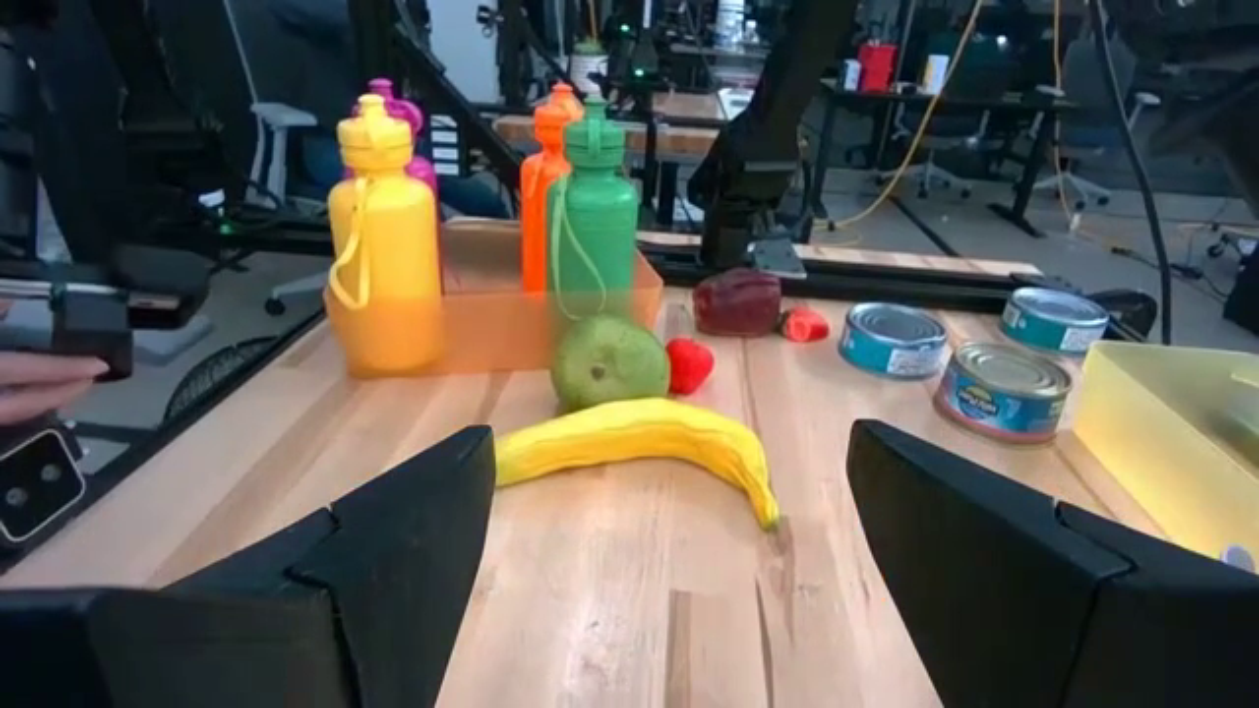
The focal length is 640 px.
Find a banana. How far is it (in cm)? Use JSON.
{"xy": [618, 431], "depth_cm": 39.2}
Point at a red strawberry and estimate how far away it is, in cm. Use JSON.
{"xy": [689, 353], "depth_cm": 48.4}
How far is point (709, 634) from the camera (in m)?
0.296
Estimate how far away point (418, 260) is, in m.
0.453
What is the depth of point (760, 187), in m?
0.619
